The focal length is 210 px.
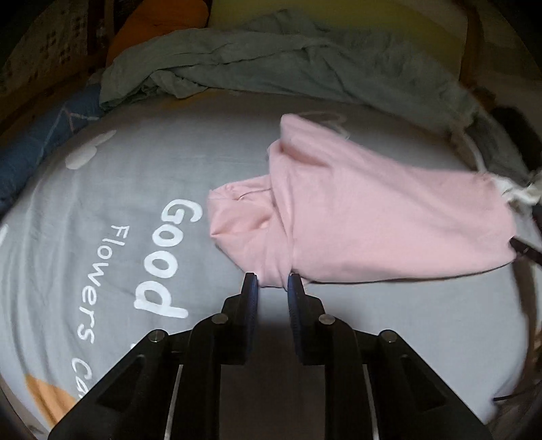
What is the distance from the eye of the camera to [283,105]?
1.193 ft

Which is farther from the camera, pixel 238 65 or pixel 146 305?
pixel 238 65

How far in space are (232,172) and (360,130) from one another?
257 millimetres

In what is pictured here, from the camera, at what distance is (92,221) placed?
14.2 centimetres

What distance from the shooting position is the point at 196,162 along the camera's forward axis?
0.672ft

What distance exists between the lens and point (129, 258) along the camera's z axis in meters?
0.12

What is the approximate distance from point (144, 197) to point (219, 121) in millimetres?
183

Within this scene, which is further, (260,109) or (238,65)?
(238,65)

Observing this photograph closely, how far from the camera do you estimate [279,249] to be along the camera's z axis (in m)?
0.13

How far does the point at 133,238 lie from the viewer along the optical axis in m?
0.14

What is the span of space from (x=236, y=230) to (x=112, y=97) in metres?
0.56

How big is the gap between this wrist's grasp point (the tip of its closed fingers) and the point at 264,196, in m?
0.06

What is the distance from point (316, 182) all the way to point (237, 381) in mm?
137

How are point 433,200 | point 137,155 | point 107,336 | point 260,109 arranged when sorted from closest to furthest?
point 107,336, point 433,200, point 137,155, point 260,109

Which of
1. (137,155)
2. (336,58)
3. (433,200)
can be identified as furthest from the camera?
(336,58)

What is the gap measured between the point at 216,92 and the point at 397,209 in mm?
468

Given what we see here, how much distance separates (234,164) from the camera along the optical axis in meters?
0.20

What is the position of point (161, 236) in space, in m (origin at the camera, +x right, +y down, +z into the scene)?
(-0.081, 0.008, 0.140)

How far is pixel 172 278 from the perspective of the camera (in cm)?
12.0

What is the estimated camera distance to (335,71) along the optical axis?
388 millimetres

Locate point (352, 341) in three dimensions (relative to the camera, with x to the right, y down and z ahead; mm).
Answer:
(30, 42, 63)

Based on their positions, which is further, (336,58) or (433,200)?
(336,58)

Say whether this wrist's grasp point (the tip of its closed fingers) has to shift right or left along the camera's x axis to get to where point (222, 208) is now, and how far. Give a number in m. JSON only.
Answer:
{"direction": "left", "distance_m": 0.033}

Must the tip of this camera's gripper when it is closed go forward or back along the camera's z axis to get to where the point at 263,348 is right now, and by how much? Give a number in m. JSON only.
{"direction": "back", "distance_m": 0.033}

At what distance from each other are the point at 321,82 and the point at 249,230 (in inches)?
18.02

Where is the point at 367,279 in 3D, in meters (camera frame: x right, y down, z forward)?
(0.064, 0.035, 0.123)

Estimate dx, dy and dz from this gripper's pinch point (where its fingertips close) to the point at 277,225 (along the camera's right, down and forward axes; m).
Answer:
(0.005, -0.036, 0.004)
